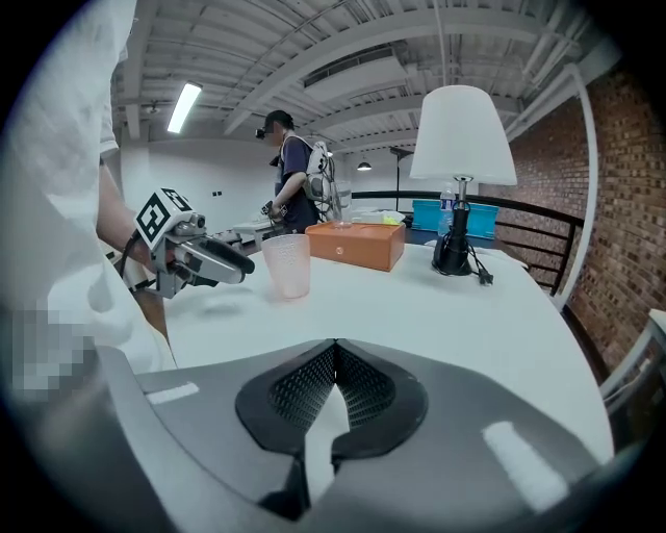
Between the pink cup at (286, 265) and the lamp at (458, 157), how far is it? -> ~0.308 m
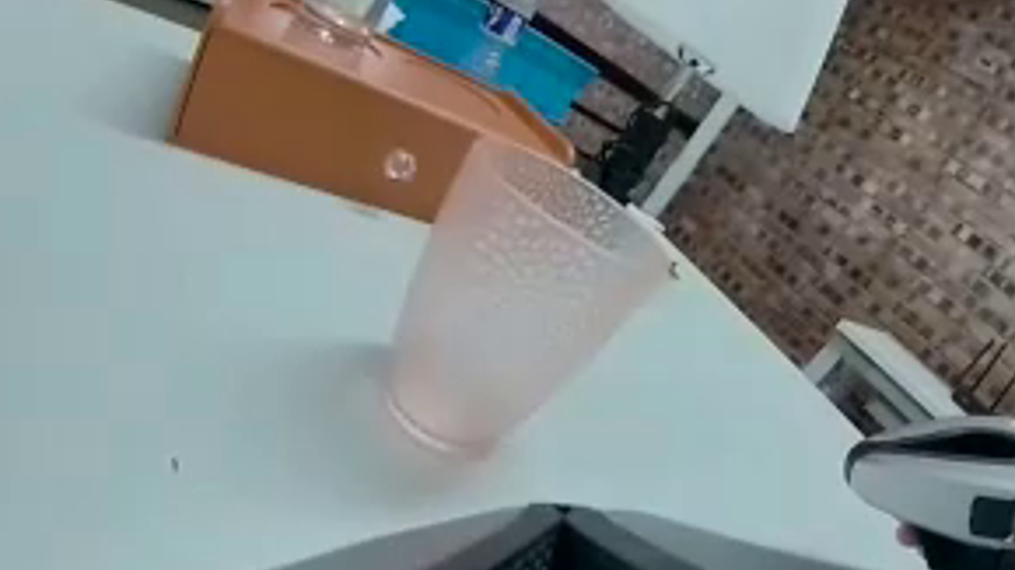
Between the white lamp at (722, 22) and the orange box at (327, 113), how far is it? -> ~0.292 m
